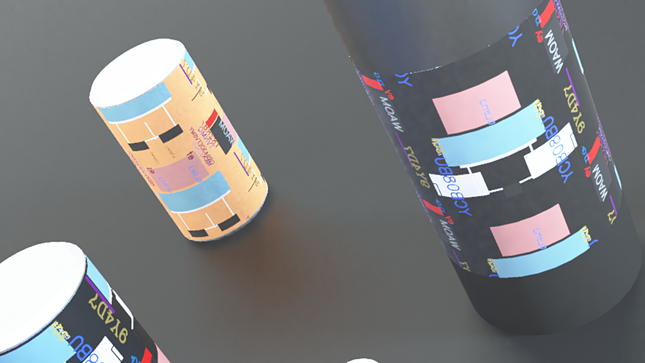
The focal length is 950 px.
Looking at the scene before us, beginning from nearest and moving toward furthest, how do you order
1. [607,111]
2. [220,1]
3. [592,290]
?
[592,290], [607,111], [220,1]

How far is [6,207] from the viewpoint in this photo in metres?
0.796

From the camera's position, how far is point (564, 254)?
1.355 feet

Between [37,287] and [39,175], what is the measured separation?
0.384 metres

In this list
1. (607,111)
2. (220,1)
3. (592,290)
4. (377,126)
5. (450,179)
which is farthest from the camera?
(220,1)

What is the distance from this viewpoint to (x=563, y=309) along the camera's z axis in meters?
0.431

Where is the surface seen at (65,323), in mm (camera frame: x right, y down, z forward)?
(-119, 66, 439)

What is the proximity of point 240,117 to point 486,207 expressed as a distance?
14.57 inches

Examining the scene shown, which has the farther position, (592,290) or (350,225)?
(350,225)

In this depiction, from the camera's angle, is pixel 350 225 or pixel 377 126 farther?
pixel 377 126

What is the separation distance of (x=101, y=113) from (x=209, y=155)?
69 millimetres

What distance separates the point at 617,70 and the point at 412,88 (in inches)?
9.99

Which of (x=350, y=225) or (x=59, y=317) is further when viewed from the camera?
(x=350, y=225)

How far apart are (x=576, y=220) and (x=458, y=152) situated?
0.217 ft

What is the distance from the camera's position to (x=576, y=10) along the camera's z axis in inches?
25.47

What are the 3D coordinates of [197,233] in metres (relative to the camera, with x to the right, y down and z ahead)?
(-0.081, 0.034, 0.616)

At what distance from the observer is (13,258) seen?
1.588 ft

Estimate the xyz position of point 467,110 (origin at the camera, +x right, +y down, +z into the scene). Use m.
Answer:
(0.056, -0.028, 0.368)

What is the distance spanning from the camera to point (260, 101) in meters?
0.745

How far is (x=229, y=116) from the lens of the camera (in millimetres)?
747

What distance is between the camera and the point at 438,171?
395mm

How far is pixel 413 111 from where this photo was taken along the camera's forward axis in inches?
14.84

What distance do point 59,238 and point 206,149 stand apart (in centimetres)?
19.3
